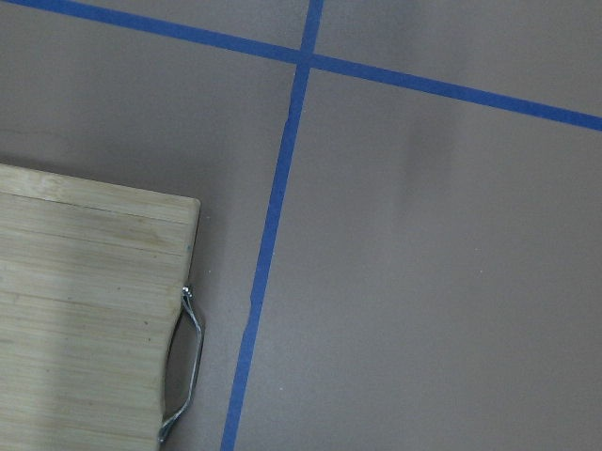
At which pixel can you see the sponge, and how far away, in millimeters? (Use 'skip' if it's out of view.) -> skip
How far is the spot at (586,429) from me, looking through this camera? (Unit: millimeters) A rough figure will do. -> 352mm
